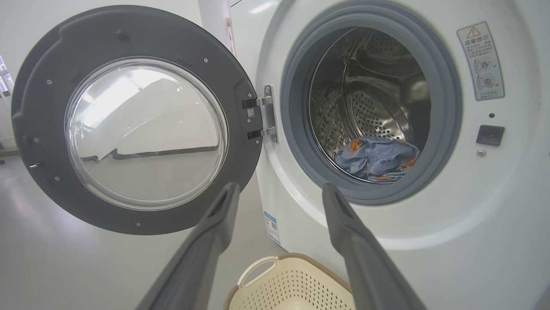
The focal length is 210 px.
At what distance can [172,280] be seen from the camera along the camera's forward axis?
0.060 m

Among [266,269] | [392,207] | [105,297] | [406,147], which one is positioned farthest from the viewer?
[105,297]

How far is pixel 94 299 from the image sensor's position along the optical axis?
2.042 feet

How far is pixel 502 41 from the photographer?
19.7cm

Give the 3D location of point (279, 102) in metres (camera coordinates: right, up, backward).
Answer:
(0.013, 0.170, -0.518)

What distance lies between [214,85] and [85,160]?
305 mm

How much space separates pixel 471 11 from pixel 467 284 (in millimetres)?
344

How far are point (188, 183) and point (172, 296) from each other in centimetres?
47.2

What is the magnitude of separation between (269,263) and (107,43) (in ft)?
1.868

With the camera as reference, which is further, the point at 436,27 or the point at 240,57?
the point at 240,57

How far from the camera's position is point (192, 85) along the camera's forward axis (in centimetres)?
45.7

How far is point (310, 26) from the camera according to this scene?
1.256 feet

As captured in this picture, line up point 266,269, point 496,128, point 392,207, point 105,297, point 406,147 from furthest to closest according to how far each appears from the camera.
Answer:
1. point 105,297
2. point 266,269
3. point 406,147
4. point 392,207
5. point 496,128

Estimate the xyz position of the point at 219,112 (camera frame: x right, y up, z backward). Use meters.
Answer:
(-0.125, 0.137, -0.488)

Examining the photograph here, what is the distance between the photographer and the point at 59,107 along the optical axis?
1.219 ft

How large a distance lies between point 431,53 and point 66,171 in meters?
0.635

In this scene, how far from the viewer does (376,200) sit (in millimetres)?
385

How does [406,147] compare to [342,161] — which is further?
[342,161]

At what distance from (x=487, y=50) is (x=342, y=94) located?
58.3 centimetres

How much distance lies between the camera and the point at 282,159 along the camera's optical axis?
0.581m

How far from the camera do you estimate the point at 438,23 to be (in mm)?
235

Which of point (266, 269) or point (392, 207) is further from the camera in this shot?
point (266, 269)

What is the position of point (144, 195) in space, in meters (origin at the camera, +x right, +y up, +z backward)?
(-0.284, -0.053, -0.461)
